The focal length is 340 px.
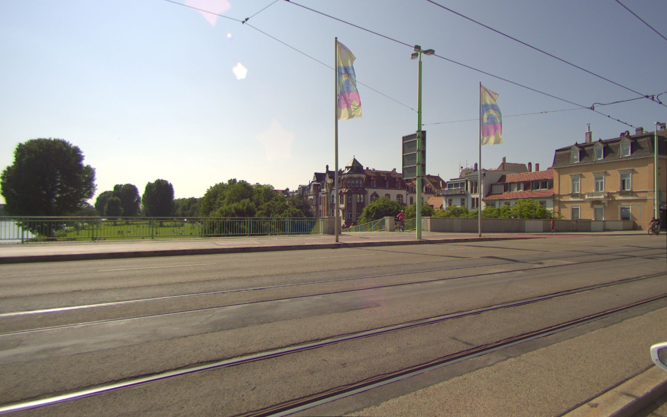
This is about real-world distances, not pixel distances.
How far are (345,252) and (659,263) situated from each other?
9.62 meters

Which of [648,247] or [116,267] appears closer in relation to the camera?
[116,267]

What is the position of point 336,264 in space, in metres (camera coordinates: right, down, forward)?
(0.03, 1.48, 9.89)

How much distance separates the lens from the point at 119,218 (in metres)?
16.4

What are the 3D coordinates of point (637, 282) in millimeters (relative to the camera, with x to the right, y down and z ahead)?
(6454, 1464, 7316)

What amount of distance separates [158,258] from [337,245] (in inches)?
296

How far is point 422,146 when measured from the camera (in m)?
20.0

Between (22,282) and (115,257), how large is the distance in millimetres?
4478

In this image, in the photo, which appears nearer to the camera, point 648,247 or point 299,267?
point 299,267

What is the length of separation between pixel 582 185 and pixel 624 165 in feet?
16.4

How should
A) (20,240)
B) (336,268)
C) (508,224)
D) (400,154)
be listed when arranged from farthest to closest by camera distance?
(508,224)
(400,154)
(20,240)
(336,268)

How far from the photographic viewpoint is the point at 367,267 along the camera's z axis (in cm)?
879

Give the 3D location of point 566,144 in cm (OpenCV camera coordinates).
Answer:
(3305, -926, 4917)

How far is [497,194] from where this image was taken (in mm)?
56532

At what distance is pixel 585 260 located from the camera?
1052 centimetres

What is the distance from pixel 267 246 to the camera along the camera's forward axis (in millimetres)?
14700

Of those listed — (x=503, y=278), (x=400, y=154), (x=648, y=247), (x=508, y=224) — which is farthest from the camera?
(x=508, y=224)

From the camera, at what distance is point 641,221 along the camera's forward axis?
38.8 meters

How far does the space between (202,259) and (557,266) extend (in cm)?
1039

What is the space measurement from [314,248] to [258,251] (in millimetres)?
2299

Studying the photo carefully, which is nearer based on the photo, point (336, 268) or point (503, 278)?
point (503, 278)

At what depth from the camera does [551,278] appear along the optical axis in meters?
7.47

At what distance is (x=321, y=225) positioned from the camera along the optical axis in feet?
72.3
